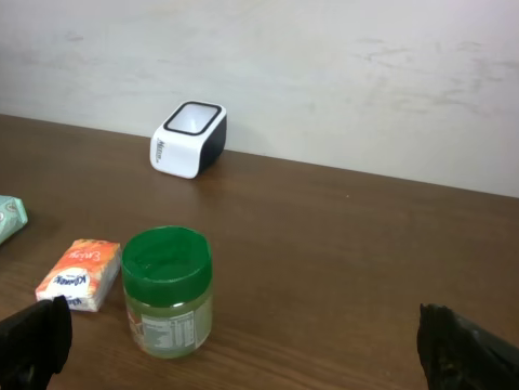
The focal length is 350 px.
Can you tell how far the jar located at [168, 258] is from the camera? [centimeters] No need to be exact.
Answer: Estimated at 25 centimetres.
What forward advance puts the fingertips level with the orange-and-white packet located at [79, 280]? [centimeters] No need to be exact.
Answer: The orange-and-white packet located at [79, 280] is 18 centimetres ahead.
distance left right from fingers to the jar located at [168, 258]? [centimeters] No need to be exact.
Answer: From here, 5 centimetres to the left.
The orange-and-white packet located at [79, 280] is on the left or the right of the end effector?
Answer: For the orange-and-white packet located at [79, 280], it's left.
